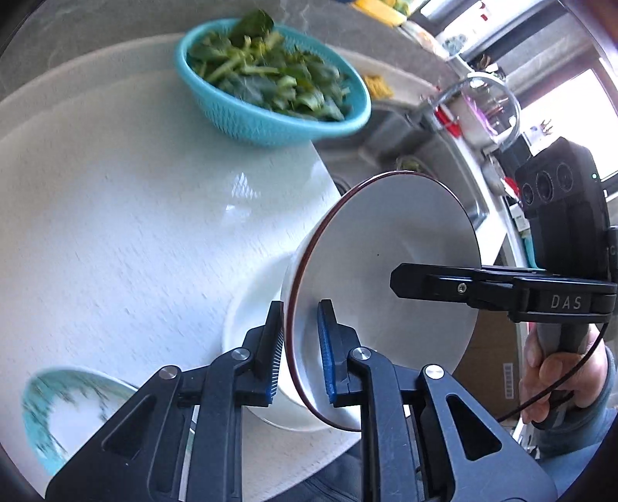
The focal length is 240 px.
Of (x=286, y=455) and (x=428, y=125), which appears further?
(x=428, y=125)

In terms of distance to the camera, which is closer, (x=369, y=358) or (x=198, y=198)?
(x=369, y=358)

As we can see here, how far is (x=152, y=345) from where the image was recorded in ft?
0.60

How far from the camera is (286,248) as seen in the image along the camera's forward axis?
283 millimetres

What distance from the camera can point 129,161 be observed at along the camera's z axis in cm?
22.1

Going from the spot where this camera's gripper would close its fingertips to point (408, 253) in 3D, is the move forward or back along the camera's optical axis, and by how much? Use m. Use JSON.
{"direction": "forward", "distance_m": 0.036}

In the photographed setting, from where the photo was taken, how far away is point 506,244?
836 mm

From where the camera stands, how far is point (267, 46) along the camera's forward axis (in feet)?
0.82

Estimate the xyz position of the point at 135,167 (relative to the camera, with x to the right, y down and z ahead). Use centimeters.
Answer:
(-20.0, -10.0, 22.3)

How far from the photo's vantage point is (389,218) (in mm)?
150

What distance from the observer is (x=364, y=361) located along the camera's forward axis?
7.4 centimetres

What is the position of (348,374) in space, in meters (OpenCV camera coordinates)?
(0.016, 0.043, 0.074)

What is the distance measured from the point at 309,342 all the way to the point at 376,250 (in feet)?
0.26

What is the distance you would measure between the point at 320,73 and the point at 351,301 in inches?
12.27

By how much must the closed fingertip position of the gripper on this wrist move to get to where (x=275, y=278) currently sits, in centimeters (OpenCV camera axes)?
(-2.2, -1.2, 6.4)

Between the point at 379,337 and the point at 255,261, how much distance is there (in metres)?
0.16

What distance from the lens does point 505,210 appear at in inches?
36.35

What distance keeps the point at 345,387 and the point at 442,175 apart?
972mm

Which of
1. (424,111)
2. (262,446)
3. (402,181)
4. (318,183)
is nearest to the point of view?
(402,181)

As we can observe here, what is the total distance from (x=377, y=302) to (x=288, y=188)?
0.674ft

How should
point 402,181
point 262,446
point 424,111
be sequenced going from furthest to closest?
point 424,111
point 262,446
point 402,181

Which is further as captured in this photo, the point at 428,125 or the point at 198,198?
the point at 428,125

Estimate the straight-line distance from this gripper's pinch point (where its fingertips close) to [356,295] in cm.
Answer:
4.3

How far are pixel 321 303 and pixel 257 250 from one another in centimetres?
16.4

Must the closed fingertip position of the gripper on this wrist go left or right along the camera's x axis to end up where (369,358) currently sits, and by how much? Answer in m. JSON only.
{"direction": "right", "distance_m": 0.024}

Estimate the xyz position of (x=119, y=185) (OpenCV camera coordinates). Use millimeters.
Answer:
(-209, -75, 207)

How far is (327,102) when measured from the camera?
0.871 ft
